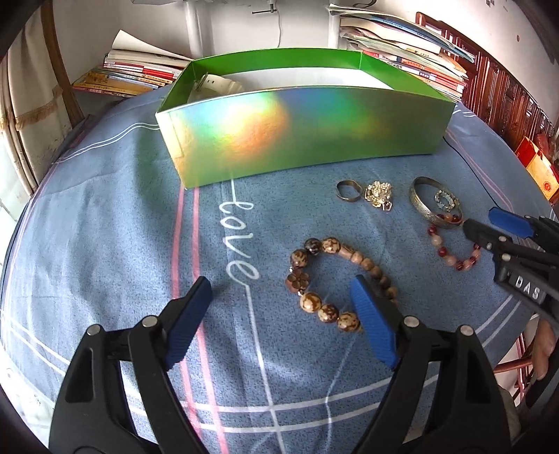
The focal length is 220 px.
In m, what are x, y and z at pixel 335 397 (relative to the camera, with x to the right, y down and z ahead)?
(0.030, 0.092, 0.082)

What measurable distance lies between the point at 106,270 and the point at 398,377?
18.8 centimetres

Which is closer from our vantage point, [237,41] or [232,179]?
[232,179]

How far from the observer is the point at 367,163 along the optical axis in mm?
184

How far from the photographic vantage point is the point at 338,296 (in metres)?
0.117

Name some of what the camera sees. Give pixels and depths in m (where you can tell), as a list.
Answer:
- wooden bead bracelet [328, 279]
- red-and-yellow box [538, 168]
- red bead bracelet [454, 251]
- shiny green open box [300, 136]: 0.151 m
- blue cloth [115, 217]: 0.153 m
- small sparkly ring [445, 201]

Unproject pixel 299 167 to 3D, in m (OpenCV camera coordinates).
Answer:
(0.017, -0.046, 0.177)

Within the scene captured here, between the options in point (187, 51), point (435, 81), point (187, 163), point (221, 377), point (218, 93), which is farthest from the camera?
point (187, 51)

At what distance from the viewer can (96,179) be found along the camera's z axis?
18.9 cm

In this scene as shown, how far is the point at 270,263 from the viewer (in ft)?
0.427

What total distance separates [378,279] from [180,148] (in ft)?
0.516

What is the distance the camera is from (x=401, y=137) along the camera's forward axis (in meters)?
0.169

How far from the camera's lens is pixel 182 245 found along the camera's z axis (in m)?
0.137

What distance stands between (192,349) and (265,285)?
58mm

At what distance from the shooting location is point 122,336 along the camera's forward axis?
0.194ft

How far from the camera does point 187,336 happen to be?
0.077 meters

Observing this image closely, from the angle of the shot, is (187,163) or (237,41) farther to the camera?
(237,41)

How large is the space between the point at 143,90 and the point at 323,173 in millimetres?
450
